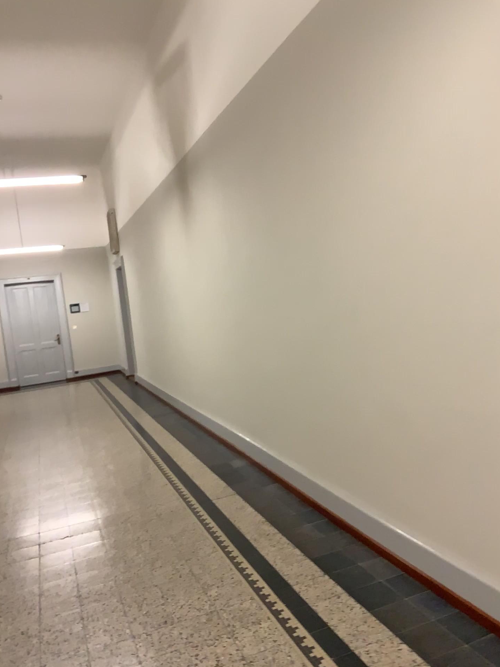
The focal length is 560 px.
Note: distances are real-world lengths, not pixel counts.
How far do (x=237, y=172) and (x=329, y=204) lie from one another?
1.54 metres

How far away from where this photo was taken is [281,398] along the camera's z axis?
4.21 m

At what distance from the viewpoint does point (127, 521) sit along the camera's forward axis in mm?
3887

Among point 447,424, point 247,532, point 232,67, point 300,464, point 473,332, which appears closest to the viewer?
point 473,332

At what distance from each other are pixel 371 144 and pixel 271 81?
1302 mm

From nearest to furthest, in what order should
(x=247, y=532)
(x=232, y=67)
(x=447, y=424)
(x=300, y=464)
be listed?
(x=447, y=424) < (x=247, y=532) < (x=300, y=464) < (x=232, y=67)

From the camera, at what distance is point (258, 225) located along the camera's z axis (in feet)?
13.8

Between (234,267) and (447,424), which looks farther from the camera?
(234,267)

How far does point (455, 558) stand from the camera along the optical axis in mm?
2495

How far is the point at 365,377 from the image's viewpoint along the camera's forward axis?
9.96 ft

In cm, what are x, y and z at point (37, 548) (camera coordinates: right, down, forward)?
(-136, 138, 362)

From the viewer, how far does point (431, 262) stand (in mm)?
2427

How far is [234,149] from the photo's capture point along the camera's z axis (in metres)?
4.48

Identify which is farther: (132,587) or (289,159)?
(289,159)

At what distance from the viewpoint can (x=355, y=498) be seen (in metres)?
3.31

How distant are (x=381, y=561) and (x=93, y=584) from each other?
1.56m

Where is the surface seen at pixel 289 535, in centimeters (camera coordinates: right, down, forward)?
(24, 121, 339)

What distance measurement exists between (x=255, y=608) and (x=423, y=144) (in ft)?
7.32

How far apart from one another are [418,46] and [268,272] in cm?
204

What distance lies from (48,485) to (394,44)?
13.9 ft

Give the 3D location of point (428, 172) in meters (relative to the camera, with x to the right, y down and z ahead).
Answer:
(0.76, -0.68, 2.37)

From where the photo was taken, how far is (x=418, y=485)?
272 centimetres

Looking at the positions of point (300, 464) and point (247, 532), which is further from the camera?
point (300, 464)
